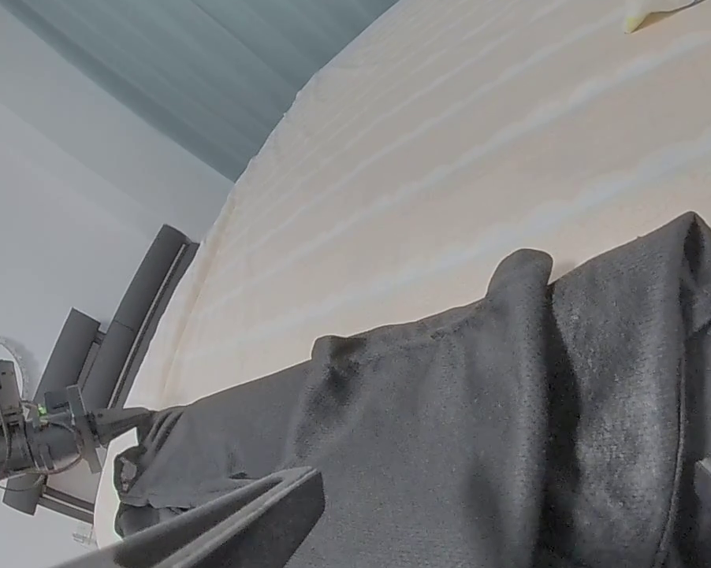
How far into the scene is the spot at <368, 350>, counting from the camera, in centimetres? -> approximately 20.6 centimetres
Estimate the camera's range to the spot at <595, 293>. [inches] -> approximately 4.1 inches
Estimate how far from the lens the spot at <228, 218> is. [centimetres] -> approximately 98.0 centimetres
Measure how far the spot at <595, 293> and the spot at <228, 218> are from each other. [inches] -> approximately 37.9 inches
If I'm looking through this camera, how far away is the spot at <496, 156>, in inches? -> approximately 8.5 inches
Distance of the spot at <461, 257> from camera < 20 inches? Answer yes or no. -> yes
